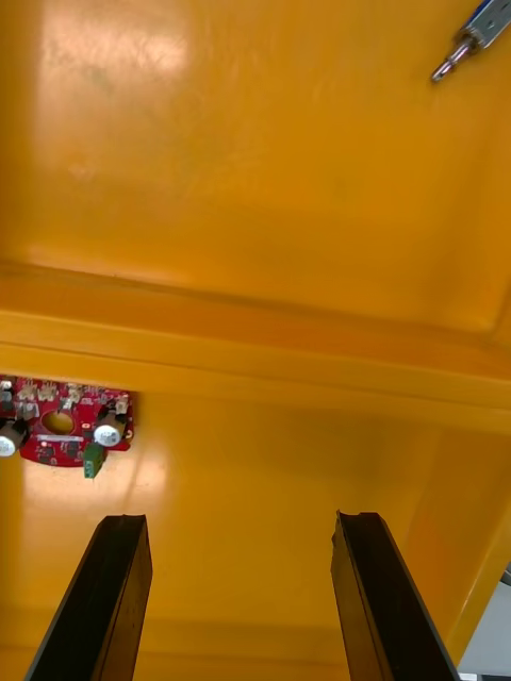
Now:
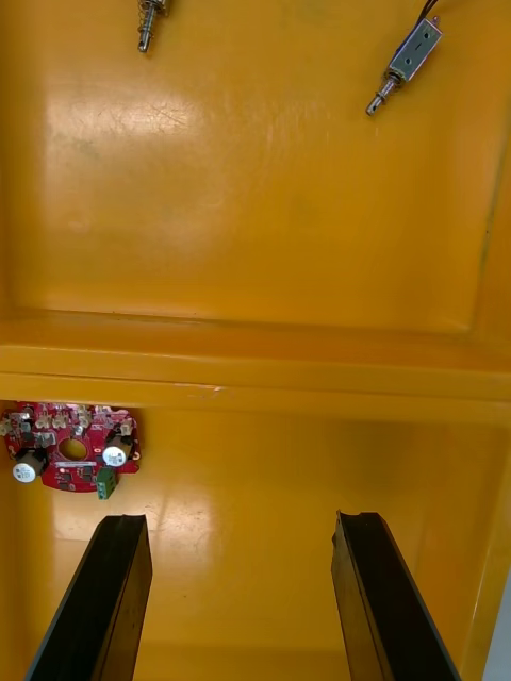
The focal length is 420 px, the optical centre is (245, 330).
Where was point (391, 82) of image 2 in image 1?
[465, 46]
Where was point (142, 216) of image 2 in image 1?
[159, 168]
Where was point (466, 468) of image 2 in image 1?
[472, 470]
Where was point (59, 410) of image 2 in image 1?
[45, 381]
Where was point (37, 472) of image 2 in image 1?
[17, 446]
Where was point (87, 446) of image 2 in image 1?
[75, 420]
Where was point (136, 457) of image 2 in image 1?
[129, 435]
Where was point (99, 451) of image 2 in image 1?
[88, 427]
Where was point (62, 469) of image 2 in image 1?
[44, 443]
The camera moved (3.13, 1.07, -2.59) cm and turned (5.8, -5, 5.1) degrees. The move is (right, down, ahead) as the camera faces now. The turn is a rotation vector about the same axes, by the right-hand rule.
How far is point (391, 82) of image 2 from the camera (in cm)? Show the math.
Match in image 1: (465, 46)
Lens distortion: small
Corrected for the turn = (465, 46) rotated by (-5.8, 5, -5.1) degrees = (473, 74)
Parallax in x = 473 - 391 = 82 px
Pixels from centre = 473 - 245 = 228 px
Depth = (focal length × move right - pixels from centre × move ahead) / parallax = (420 × 3.13 - 228 × (-2.59)) / 82 = (1314.6 - (-590.52)) / 82 = 1905.12 / 82 = 23.2 cm
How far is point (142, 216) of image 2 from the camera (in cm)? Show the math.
Match in image 1: (159, 168)
Lens distortion: small
Corrected for the turn = (159, 168) rotated by (-5.8, 5, -5.1) degrees = (187, 223)
Parallax in x = 187 - 142 = 45 px
Pixels from centre = 187 - 245 = -58 px
Depth = (focal length × move right - pixels from centre × move ahead) / parallax = (420 × 3.13 - (-58) × (-2.59)) / 45 = (1314.6 - 150.22) / 45 = 1164.38 / 45 = 25.9 cm
